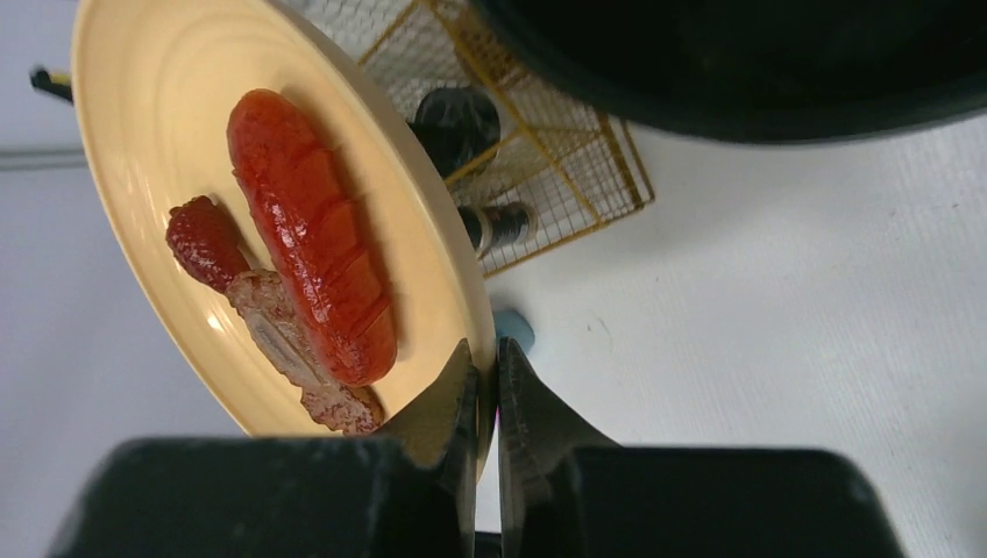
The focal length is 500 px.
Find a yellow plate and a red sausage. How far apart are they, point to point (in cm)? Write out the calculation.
Yellow plate: at (169, 57), depth ~ 16.2 cm
Red sausage: at (303, 209), depth ~ 13.7 cm
Difference across the image ~ 7.6 cm
Depth difference = 16.2 - 13.7 = 2.5 cm
Straight-line distance = sqrt(difference across the image**2 + depth difference**2) = sqrt(7.6**2 + 2.5**2) = 8.0 cm
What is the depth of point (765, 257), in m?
0.382
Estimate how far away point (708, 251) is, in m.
0.406
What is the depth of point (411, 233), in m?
0.141
